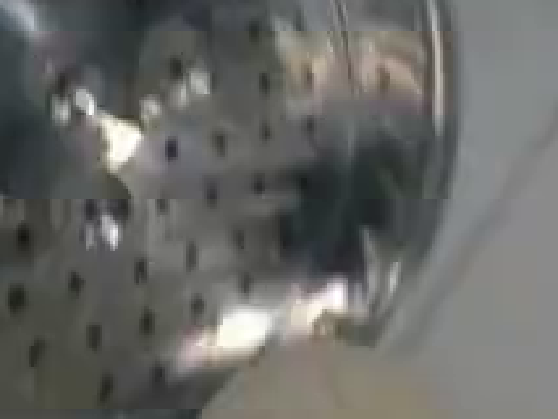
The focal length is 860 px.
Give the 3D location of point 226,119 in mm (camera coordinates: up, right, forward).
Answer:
(39, -23, 385)

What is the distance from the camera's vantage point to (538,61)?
27.78 inches

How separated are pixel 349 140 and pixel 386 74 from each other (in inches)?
1.31

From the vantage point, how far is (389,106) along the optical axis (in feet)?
1.271

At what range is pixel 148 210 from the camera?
369mm

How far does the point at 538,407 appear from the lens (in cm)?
49.0

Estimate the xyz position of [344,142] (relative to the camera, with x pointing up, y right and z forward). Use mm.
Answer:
(29, 29, 385)

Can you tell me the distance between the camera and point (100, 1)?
36.7 centimetres

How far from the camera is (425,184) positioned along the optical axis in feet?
1.168

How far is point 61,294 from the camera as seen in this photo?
35.0 centimetres

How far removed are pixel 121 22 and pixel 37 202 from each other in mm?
85

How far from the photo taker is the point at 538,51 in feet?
2.318

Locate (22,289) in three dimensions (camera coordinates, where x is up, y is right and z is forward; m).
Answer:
(-0.032, -0.103, 0.342)

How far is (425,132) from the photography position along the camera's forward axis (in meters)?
0.367
